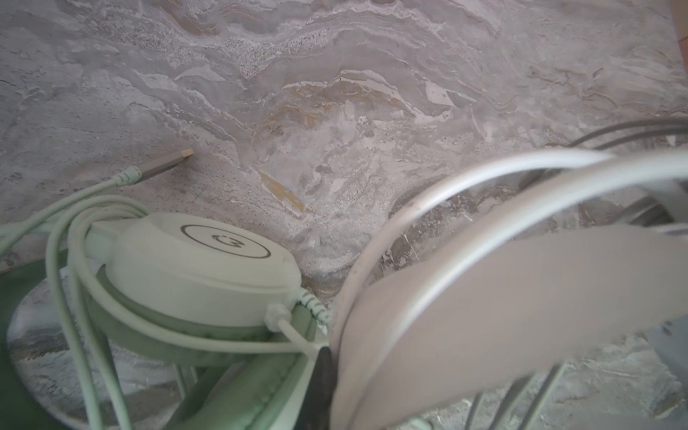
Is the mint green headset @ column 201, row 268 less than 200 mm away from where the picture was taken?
Yep
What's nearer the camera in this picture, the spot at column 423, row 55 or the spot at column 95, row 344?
spot at column 95, row 344
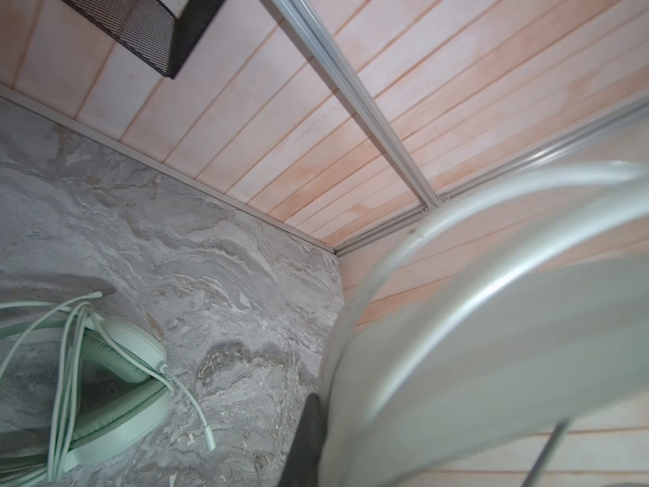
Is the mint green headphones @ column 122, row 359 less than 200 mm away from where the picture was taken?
Nope
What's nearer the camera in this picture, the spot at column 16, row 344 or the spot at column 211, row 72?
spot at column 16, row 344
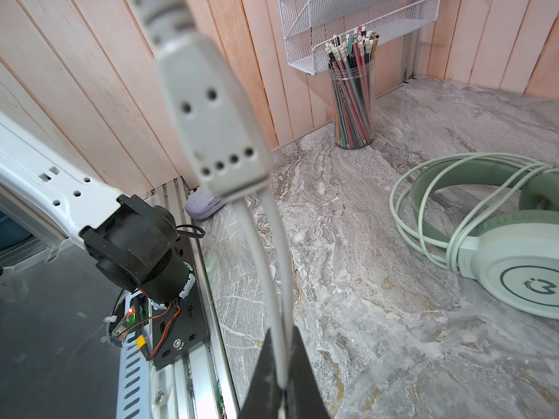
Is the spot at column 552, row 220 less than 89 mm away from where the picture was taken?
Nope
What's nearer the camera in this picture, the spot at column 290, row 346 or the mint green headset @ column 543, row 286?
spot at column 290, row 346
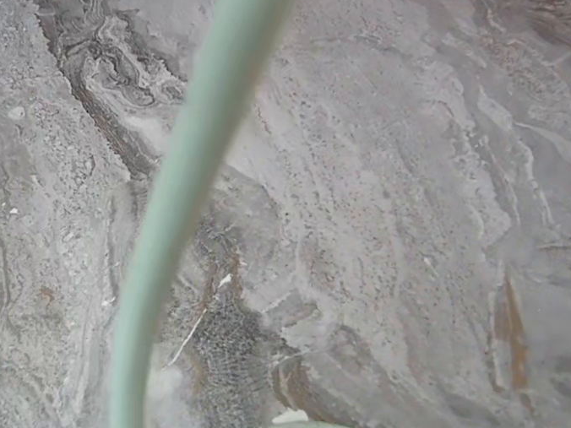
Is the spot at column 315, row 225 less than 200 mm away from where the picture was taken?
Nope
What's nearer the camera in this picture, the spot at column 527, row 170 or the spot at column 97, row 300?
spot at column 97, row 300
